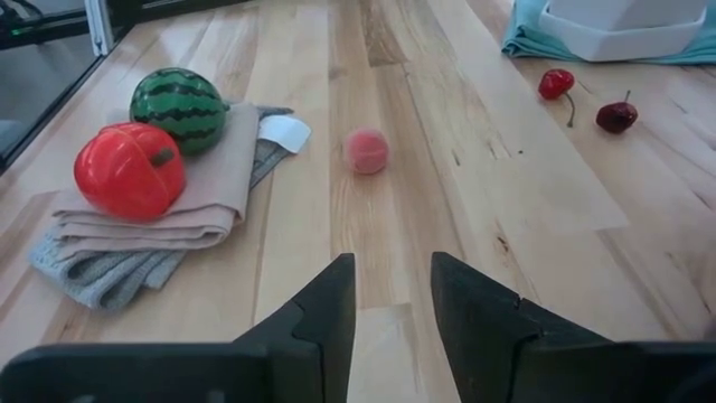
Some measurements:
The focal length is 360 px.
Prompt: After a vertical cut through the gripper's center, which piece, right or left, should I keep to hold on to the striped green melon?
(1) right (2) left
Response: 2

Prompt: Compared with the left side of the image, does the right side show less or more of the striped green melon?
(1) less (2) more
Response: 1

